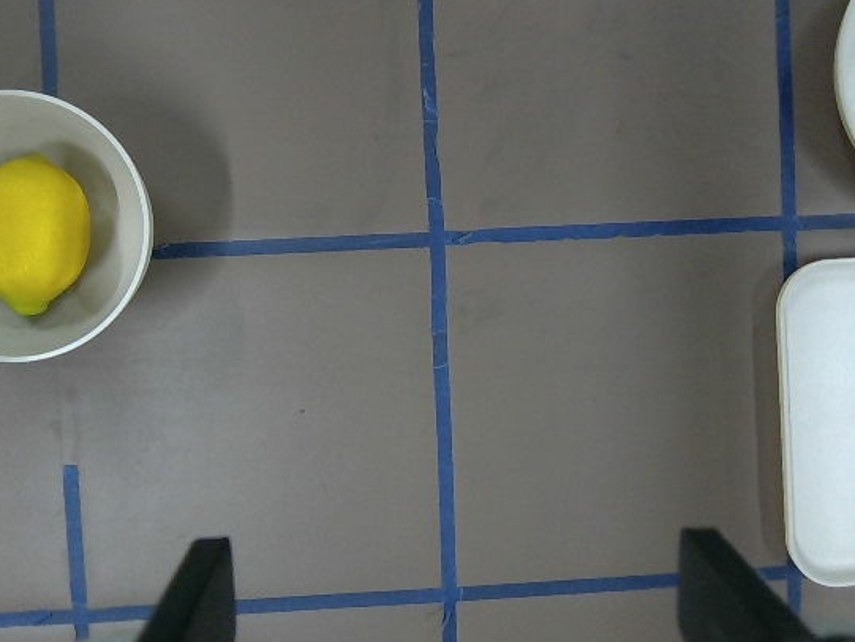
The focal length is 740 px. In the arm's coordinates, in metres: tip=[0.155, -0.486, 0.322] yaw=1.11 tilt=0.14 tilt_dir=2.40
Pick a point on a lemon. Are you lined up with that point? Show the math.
Lemon: pixel (30, 222)
Where the gripper would land: (398, 383)
Error right in the image ≈ -0.208 m
Error up in the image ≈ 0.104 m
Image right, in the arm's axes = (cos(yaw), sin(yaw)) = (cos(1.11), sin(1.11)) = (0.445, 0.896)
Image up, in the arm's axes = (-sin(yaw), cos(yaw)) = (-0.896, 0.445)
Move = error right * image right + error up * image up = -0.208 * (0.445, 0.896) + 0.104 * (-0.896, 0.445) = (-0.186, -0.140) m
Target = tip + move = (0.155, -0.486) + (-0.186, -0.140) = (-0.031, -0.626) m
Distance to move = sqrt((-0.186)^2 + (-0.140)^2) = 0.233 m
Lined up (within 0.02 m)? 0.233 >= 0.02, so no
